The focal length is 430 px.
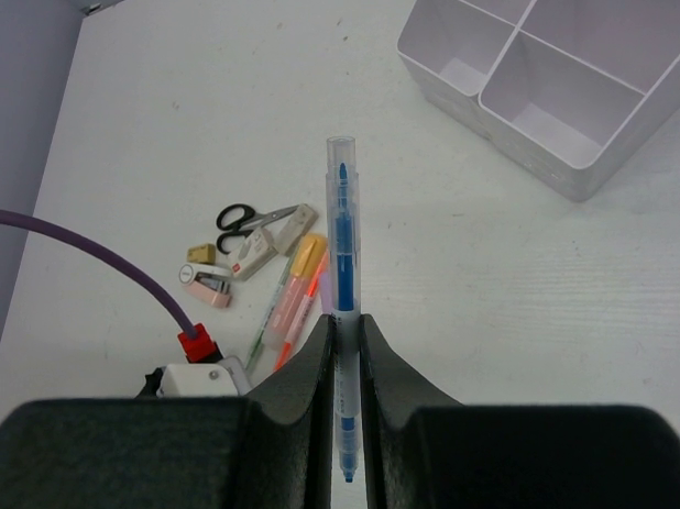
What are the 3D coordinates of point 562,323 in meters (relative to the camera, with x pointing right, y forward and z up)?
(0.164, 0.311, -0.051)

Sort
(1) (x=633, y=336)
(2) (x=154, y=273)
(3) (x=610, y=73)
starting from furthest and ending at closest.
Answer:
(2) (x=154, y=273) → (3) (x=610, y=73) → (1) (x=633, y=336)

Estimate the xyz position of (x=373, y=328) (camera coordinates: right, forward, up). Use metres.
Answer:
(0.010, 0.128, -0.022)

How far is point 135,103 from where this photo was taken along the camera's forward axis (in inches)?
25.68

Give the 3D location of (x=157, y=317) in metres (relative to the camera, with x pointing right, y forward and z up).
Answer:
(-0.216, 0.517, -0.075)

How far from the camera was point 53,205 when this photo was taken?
0.695 m

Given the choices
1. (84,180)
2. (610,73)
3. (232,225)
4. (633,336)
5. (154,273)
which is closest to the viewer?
(633,336)

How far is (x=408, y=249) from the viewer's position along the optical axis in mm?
384

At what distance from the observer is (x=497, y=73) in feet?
0.988

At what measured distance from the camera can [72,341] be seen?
586 mm

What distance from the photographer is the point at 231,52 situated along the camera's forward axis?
1.883 ft

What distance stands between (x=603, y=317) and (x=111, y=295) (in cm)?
55.5

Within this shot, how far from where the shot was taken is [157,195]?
0.573 metres

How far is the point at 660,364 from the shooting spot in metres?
0.277

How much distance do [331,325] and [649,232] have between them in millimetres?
282

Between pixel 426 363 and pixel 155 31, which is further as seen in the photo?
pixel 155 31

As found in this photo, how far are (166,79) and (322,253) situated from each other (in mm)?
401

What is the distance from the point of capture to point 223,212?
500mm

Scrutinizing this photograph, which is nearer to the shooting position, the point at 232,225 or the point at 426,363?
the point at 426,363

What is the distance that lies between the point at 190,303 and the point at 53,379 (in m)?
0.260

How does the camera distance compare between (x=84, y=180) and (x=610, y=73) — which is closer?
(x=610, y=73)

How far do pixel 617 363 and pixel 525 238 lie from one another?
11.1 centimetres

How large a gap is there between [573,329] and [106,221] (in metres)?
0.595
